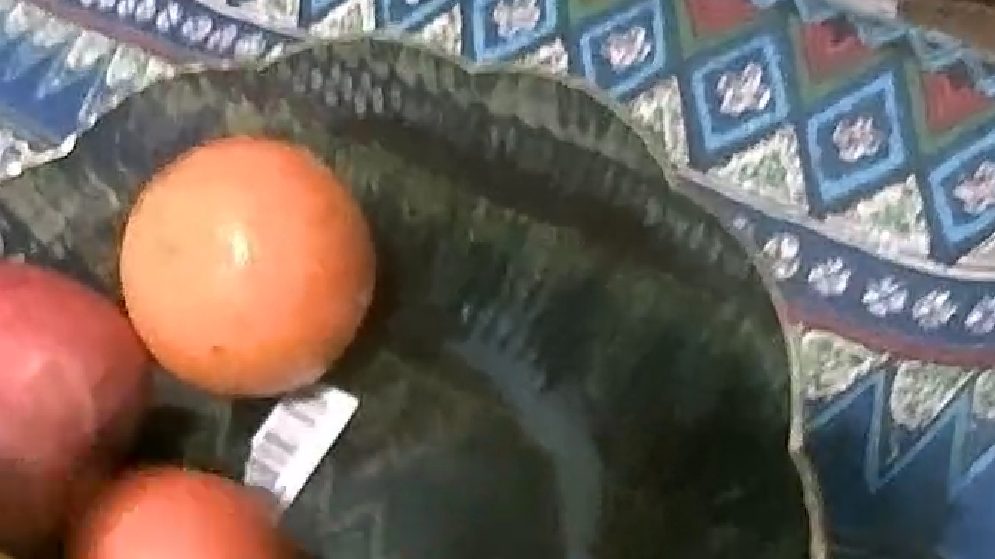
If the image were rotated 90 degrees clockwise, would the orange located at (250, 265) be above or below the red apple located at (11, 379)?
below

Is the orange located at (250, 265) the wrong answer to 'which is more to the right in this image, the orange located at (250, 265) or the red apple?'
no

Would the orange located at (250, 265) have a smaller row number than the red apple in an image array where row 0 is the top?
yes

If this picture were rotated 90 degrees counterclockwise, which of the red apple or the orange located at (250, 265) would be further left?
the orange

